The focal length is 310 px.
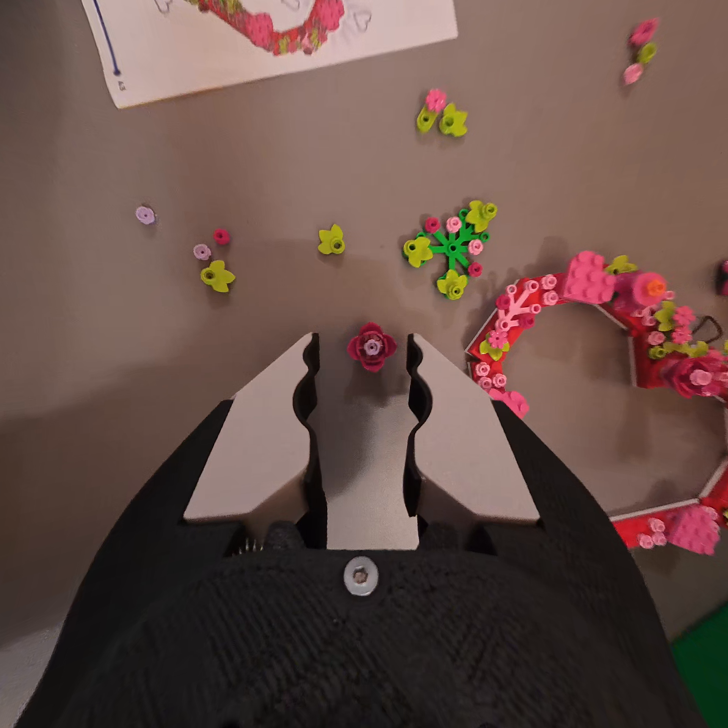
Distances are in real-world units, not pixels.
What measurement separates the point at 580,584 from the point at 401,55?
216 millimetres

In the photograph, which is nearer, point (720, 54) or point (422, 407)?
point (422, 407)

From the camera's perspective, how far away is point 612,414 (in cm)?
18.0

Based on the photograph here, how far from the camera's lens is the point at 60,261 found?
0.15 meters

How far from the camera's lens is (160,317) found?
0.520 ft

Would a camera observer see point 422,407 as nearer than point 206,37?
Yes

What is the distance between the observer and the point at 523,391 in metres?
0.17

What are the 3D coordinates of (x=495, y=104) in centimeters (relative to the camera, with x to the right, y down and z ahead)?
(6.8, -13.3, 15.7)

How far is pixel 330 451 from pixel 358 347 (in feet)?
0.21

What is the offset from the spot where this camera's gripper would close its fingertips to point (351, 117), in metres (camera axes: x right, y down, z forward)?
(-0.006, -0.110, 0.000)

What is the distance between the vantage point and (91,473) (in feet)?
0.54

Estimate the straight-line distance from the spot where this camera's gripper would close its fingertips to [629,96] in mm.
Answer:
189

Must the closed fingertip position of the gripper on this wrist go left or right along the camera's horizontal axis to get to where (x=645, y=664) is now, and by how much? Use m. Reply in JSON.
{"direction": "right", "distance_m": 0.041}

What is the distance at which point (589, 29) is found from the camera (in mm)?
155

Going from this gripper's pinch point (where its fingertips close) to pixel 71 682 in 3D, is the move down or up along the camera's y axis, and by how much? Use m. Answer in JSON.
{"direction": "down", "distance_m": 0.058}

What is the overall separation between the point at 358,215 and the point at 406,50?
8.2 centimetres

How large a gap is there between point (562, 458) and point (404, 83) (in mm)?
221

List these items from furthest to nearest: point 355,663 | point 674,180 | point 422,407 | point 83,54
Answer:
point 674,180, point 83,54, point 422,407, point 355,663

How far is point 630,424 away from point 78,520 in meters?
0.32

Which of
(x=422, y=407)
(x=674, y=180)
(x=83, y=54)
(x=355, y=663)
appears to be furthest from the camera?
(x=674, y=180)

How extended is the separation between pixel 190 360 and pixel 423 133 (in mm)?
169

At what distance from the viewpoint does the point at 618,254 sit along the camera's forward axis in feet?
0.56

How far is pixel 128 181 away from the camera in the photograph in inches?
5.91

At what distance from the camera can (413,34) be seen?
15.1cm

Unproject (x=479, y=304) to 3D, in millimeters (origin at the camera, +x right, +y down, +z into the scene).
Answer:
(64, -33, 168)

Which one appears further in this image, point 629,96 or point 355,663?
point 629,96

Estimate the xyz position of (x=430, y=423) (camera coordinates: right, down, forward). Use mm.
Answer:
(18, 17, 85)
